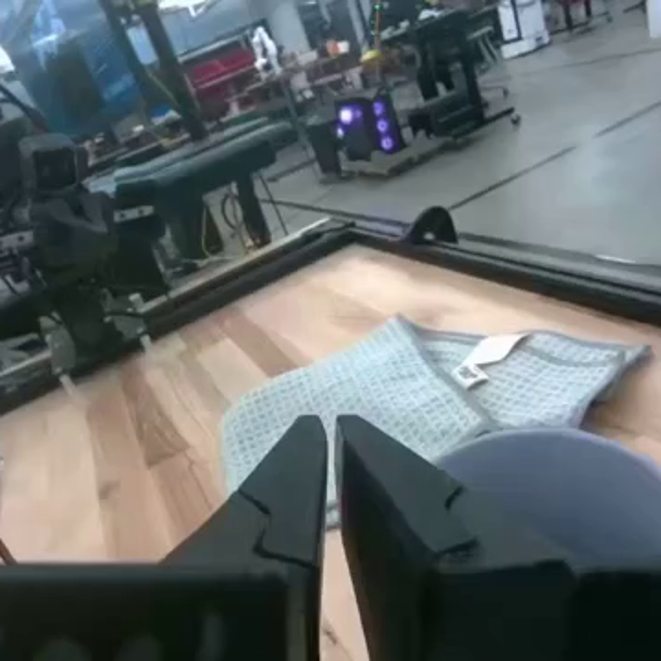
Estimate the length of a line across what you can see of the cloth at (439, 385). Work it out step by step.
Physical span: about 29.0 cm
Edge pixels: (225, 417), (641, 356)
Apparent span = sqrt((641 - 225)^2 + (417 - 356)^2) = 420 px
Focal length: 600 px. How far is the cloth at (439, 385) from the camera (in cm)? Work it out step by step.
Depth = focal length * physical span / apparent span = 600 * 29.0 / 420 = 41.4 cm
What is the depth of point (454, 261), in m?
0.622
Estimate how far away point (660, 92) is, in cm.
401.5
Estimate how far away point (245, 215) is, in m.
1.619
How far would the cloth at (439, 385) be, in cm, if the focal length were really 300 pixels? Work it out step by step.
Depth = focal length * physical span / apparent span = 300 * 29.0 / 420 = 20.7 cm
